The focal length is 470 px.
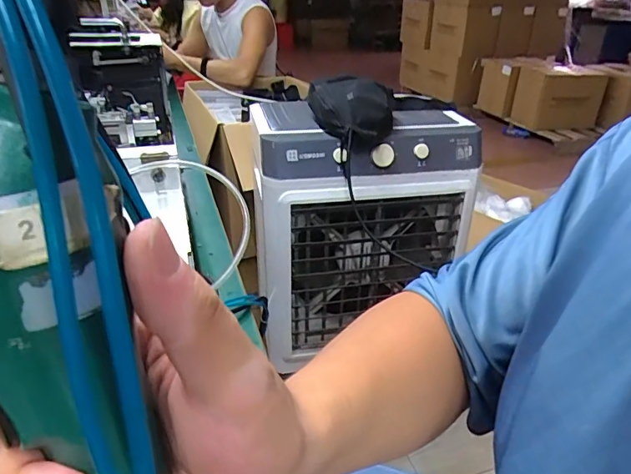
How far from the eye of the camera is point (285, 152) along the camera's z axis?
31.03 inches

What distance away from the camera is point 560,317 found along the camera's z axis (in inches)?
10.53

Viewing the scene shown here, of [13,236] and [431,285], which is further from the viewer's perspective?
[431,285]

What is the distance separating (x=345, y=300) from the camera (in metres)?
0.927

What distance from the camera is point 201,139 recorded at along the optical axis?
1.081m

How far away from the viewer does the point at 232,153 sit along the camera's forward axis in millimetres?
1185

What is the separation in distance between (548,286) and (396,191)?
0.575 meters

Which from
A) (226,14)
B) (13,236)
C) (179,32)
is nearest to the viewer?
(13,236)

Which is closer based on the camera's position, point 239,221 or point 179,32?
point 239,221

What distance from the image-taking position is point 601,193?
0.271 metres

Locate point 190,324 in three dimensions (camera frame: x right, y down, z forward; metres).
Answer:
(-0.037, 0.026, 0.140)

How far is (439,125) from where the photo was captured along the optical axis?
0.866 m

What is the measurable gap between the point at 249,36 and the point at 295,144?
0.680 metres

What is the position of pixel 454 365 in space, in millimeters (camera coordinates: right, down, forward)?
(100, 93, 340)

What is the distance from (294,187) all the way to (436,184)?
0.857 ft

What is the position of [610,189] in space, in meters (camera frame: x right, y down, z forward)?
(0.167, -0.027, 0.267)

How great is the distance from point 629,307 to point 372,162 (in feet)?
1.973

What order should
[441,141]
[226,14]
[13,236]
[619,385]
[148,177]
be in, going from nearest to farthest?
[13,236]
[619,385]
[148,177]
[441,141]
[226,14]

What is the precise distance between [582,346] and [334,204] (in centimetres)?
61.2

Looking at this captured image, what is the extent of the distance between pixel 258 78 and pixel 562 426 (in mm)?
1429

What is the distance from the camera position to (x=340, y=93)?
0.817 meters

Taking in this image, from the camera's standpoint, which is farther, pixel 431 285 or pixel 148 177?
pixel 148 177

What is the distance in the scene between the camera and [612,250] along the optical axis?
0.251 metres
